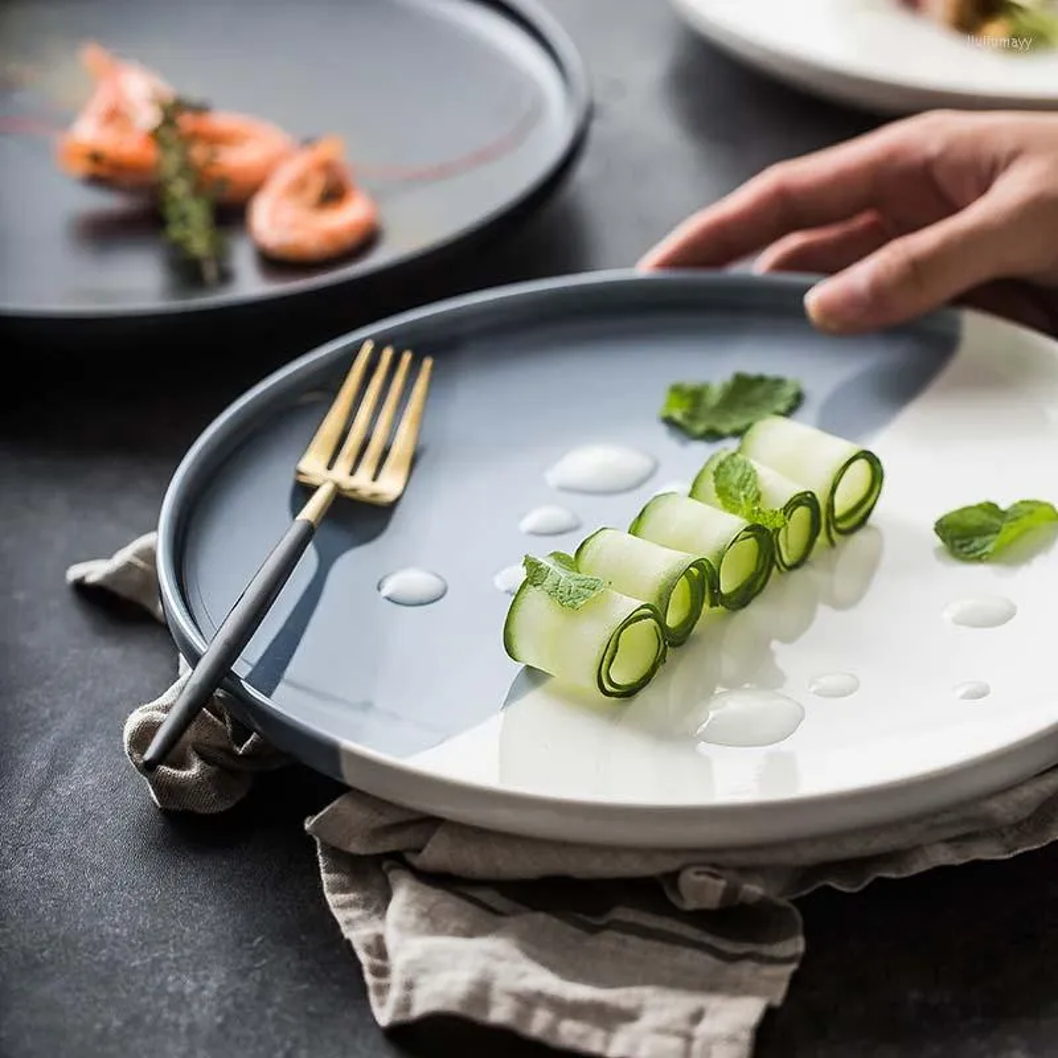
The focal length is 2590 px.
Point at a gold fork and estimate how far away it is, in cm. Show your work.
Pixel: (329, 484)
Edges: (147, 770), (425, 357)
Span in pixels = √((425 - 147)² + (770 - 357)²) = 498 px
Actual span ≈ 16.4 cm
Depth = focal length × actual span / span in pixels = 2590 × 16.4 / 498 = 85.3 cm
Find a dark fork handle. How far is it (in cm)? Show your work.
Pixel: (230, 639)
Edges: (146, 769), (307, 520)
Span in pixels = √((307 - 146)² + (769 - 520)²) = 297 px
Actual span ≈ 8.7 cm
Depth = focal length × actual span / span in pixels = 2590 × 8.7 / 297 = 75.9 cm
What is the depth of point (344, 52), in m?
1.215
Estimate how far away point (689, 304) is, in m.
0.944
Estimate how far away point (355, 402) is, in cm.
89.9
